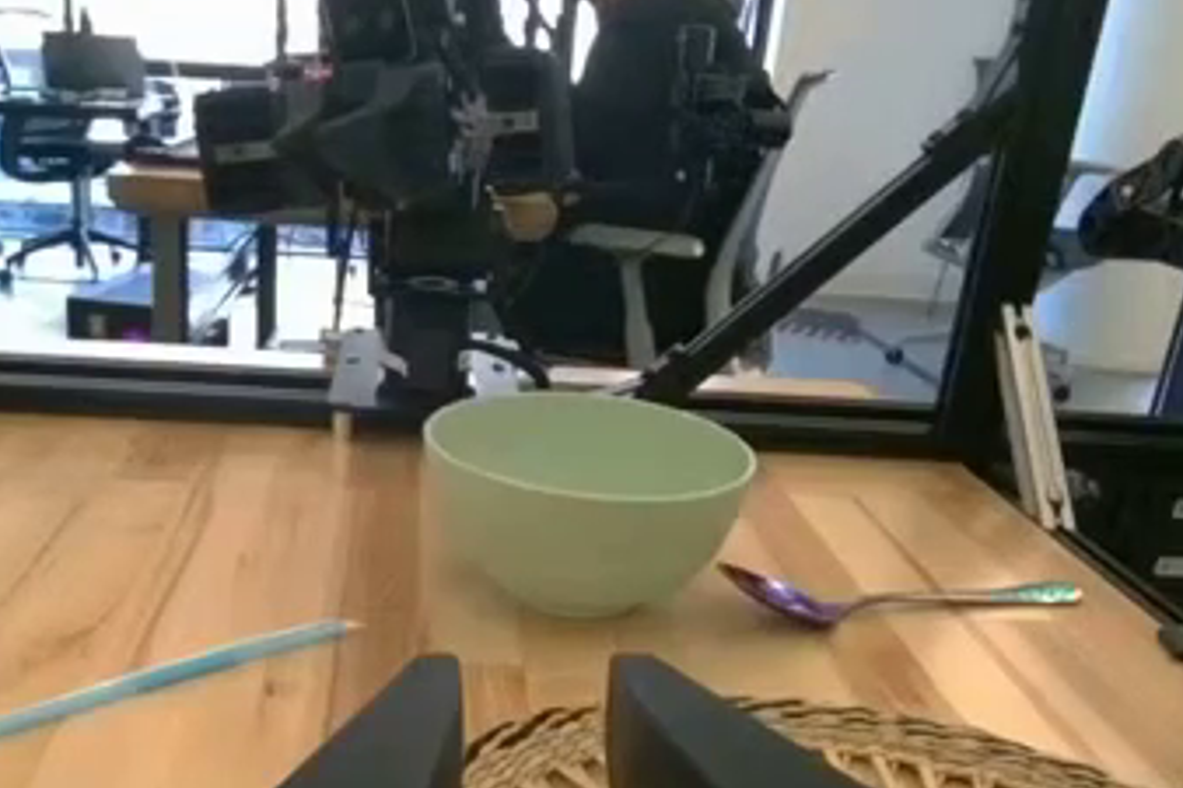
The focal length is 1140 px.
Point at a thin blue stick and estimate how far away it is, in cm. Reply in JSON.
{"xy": [316, 632], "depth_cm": 50.3}
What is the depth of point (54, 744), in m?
0.415
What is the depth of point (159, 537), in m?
0.588
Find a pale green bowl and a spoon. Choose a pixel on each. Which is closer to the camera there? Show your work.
Pale green bowl: pixel (544, 492), depth: about 47.4 cm
Spoon: pixel (785, 597), depth: about 54.3 cm
Comparison: 47.4 < 54.3
Closer: pale green bowl
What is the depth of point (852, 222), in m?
0.721
